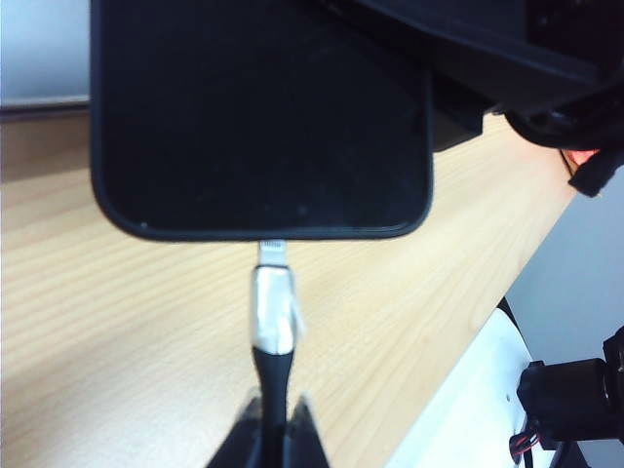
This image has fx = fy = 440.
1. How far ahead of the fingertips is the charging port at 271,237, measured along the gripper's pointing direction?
approximately 1.4 cm
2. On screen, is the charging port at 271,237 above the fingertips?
yes
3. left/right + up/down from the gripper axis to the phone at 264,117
0.2 cm to the left, 5.7 cm up
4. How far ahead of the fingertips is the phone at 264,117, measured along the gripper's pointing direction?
approximately 2.6 cm
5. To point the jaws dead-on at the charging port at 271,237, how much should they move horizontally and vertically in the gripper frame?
0.1 cm to the left, 3.5 cm up
